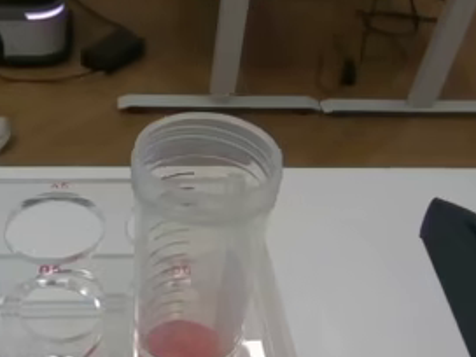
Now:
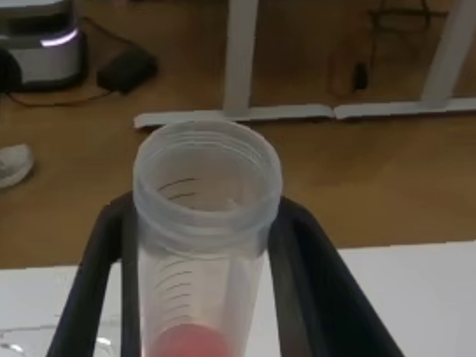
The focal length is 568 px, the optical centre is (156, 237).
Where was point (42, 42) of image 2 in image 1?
[27, 15]
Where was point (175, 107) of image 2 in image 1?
[161, 90]
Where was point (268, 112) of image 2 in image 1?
[255, 101]
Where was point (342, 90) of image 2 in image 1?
[329, 84]
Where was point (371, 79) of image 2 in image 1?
[359, 76]
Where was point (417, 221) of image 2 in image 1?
hidden
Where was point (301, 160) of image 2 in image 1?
[286, 149]
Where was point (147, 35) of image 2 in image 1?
[136, 19]
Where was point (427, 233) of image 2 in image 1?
hidden
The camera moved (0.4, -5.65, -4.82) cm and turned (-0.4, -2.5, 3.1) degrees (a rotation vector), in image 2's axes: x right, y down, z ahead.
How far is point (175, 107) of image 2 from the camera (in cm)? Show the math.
Match in image 1: (161, 90)
Lens distortion: small
Without the rotation = (161, 90) rotated by (0.4, 2.5, -3.1) degrees = (178, 85)
Parallax in y = 85 − 107 = -22 px
Pixels from centre = 85 − 237 = -152 px
Depth = (focal length × move down − pixels from centre × move ahead) ÷ parallax = (568 × (-5.65) − (-152) × (-4.82)) ÷ (-22) = (-3209.2 − 732.64) ÷ (-22) = -3941.84 ÷ (-22) = 179.2 cm
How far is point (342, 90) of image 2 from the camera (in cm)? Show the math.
Match in image 1: (329, 84)
Lens distortion: small
Without the rotation = (329, 84) rotated by (0.4, 2.5, -3.1) degrees = (348, 68)
Parallax in y = 68 − 90 = -22 px
Pixels from centre = 68 − 237 = -169 px
Depth = (focal length × move down − pixels from centre × move ahead) ÷ parallax = (568 × (-5.65) − (-169) × (-4.82)) ÷ (-22) = (-3209.2 − 814.58) ÷ (-22) = -4023.78 ÷ (-22) = 182.9 cm
